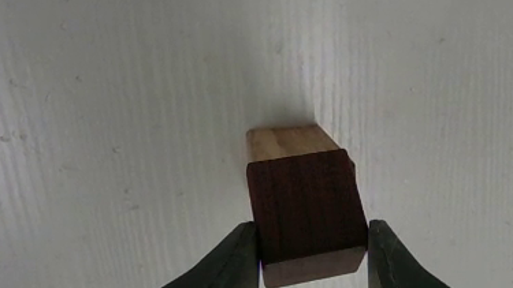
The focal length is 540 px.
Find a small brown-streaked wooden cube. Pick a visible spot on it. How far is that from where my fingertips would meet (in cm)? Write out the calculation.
Where the fingertips would meet: pixel (314, 234), depth ≈ 14.9 cm
Small brown-streaked wooden cube: pixel (308, 212), depth ≈ 14.4 cm
Forward = object depth - fingertip depth = 14.4 - 14.9 = -0.5 cm
Right of the fingertips ≈ -0.2 cm
Down from the fingertips ≈ -0.7 cm
Distance = √(forward² + right² + down²) = √((-0.5)² + (-0.2)² + (-0.7)²) = 0.9 cm
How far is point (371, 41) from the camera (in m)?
0.21
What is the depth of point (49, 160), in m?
0.20
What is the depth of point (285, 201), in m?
0.14
